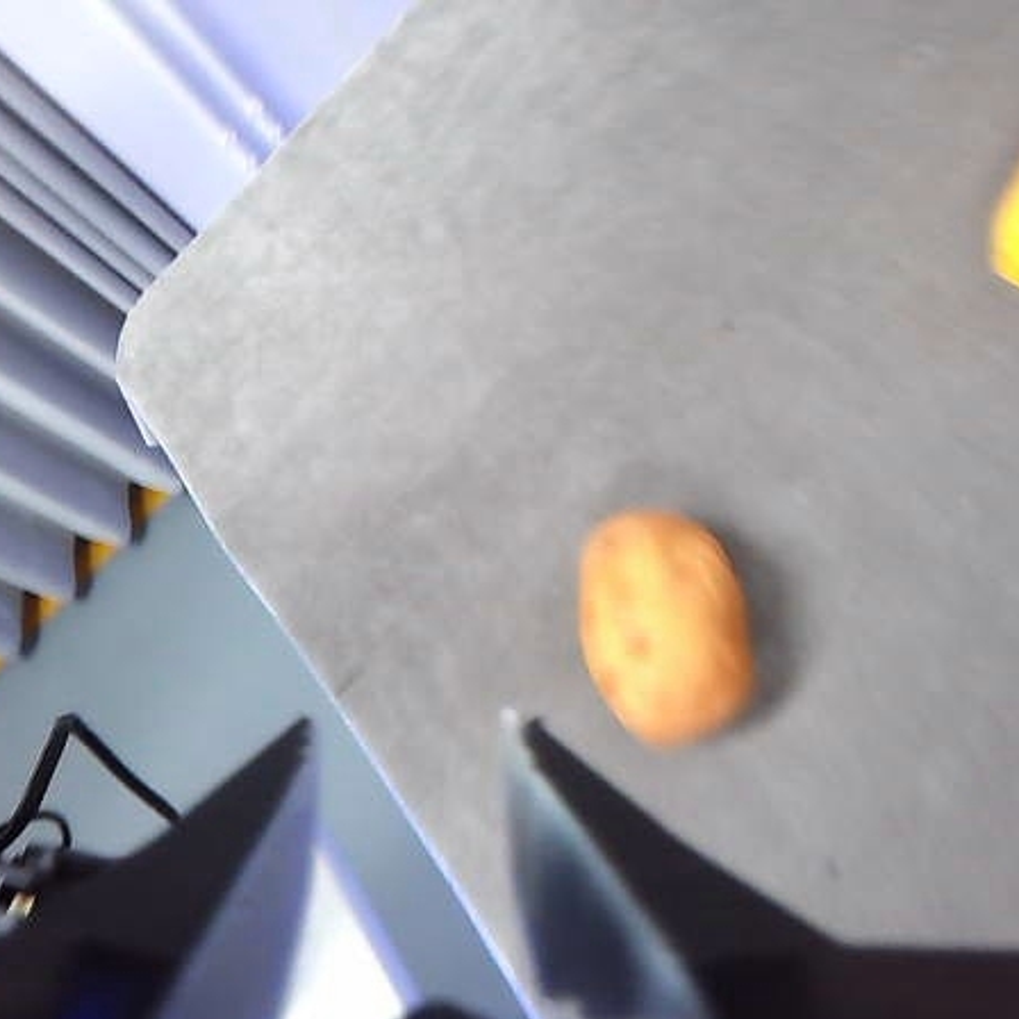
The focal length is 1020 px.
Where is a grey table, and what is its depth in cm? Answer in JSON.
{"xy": [635, 274], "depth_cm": 49.7}
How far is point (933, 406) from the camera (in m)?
0.403
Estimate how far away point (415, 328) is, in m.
0.557
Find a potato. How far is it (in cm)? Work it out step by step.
Pixel: (665, 626)
Edge pixels: (652, 510), (678, 745)
Size in the image = sqrt((678 - 652)^2 + (745 - 510)^2) = 236 px
Physical size: about 8.9 cm
Distance from the camera = focal length * physical size / size in the image = 1020 * 8.9 / 236 = 38.5 cm
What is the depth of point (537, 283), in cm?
52.5
